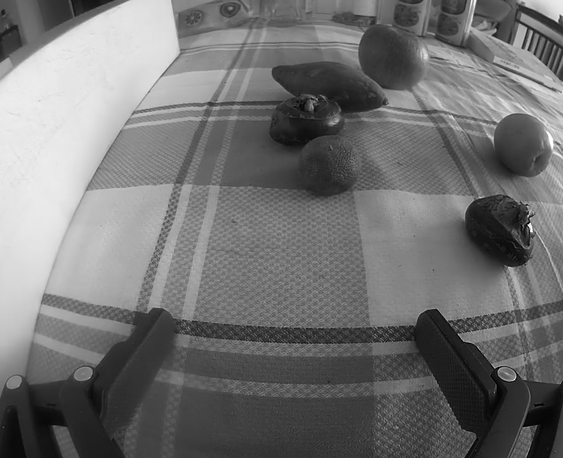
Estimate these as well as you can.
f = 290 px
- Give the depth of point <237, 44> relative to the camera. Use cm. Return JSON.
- {"result_cm": 32.0}
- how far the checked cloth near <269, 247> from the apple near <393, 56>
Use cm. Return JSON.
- {"result_cm": 19.5}
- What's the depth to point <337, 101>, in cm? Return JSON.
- {"result_cm": 18.1}
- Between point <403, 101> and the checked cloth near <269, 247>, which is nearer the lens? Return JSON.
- {"result": "checked cloth near <269, 247>"}
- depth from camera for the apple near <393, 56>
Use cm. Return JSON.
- {"result_cm": 20.0}
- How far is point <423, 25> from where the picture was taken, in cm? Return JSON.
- {"result_cm": 35.7}
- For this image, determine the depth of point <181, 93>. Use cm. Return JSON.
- {"result_cm": 23.3}
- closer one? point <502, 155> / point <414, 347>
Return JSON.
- {"result": "point <414, 347>"}
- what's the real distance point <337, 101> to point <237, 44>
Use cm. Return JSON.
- {"result_cm": 22.9}
